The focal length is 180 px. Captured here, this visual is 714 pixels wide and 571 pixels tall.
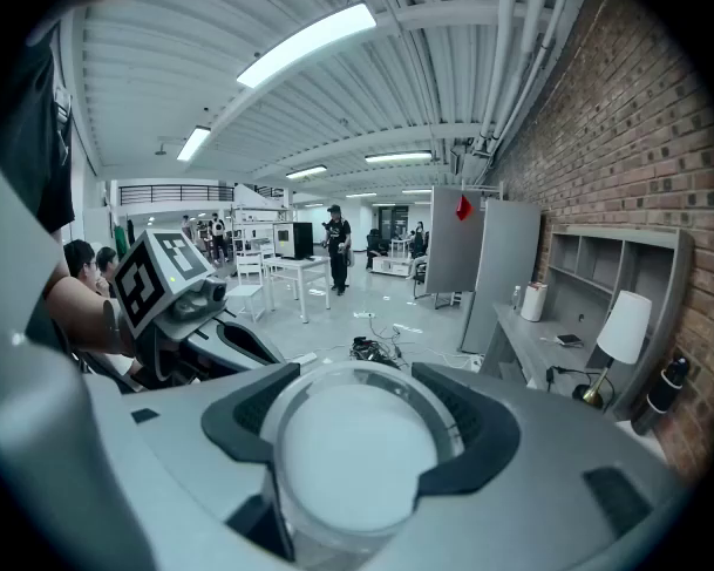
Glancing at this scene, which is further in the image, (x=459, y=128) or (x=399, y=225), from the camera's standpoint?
(x=399, y=225)

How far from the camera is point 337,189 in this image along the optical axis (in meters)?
4.950

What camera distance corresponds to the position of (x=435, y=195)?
3.881ft

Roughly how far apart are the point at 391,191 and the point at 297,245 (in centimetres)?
399.8

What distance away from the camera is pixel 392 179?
4728mm

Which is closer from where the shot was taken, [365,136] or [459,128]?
[459,128]

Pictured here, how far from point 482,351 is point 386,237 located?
4.296 meters

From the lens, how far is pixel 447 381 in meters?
0.081

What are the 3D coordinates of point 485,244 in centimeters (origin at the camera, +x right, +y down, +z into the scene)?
(110.9, -34.6, 131.3)

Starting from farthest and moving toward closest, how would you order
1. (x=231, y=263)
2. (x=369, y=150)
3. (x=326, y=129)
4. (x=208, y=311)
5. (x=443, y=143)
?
(x=231, y=263)
(x=369, y=150)
(x=443, y=143)
(x=326, y=129)
(x=208, y=311)

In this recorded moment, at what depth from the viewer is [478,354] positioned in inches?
62.51

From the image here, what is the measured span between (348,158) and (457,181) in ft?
10.655

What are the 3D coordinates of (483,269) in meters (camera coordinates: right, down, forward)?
(1.120, -0.139, 1.379)

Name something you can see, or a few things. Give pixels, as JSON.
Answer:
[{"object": "desk lamp", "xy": [625, 327]}, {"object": "cup", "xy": [361, 450]}]

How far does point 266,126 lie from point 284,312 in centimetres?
295.5

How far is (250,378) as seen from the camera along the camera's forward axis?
0.075m

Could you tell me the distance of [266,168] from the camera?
11.702ft

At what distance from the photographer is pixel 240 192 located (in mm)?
4168
